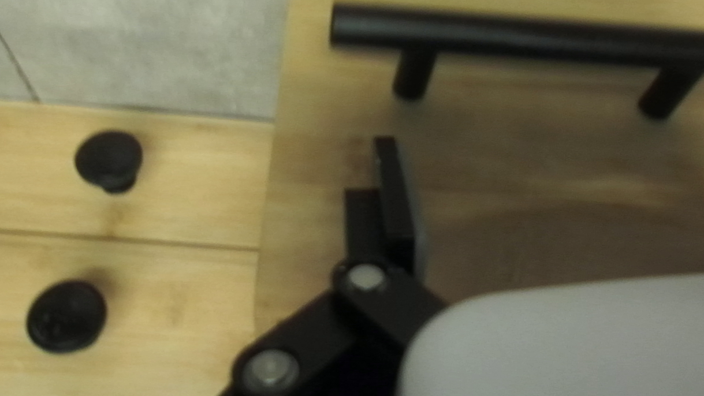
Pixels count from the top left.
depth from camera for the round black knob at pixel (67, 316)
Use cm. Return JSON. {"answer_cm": 25.6}
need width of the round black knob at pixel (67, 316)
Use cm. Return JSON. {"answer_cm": 3.1}
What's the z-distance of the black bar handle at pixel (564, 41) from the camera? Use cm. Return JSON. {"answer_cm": 16.9}
